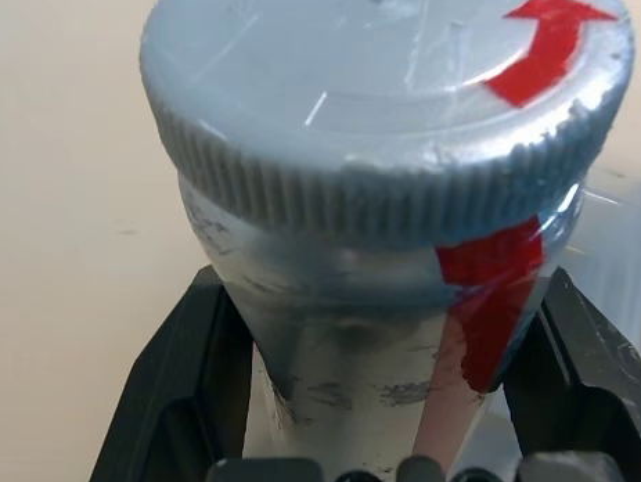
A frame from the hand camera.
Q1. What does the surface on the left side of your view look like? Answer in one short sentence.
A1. It is a plain, smooth, pale cream surface.

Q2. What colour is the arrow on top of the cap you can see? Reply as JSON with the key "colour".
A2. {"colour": "red"}

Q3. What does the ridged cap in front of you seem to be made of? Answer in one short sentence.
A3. It seems to be made of metal.

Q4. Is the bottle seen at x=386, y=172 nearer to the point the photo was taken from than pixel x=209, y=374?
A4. yes

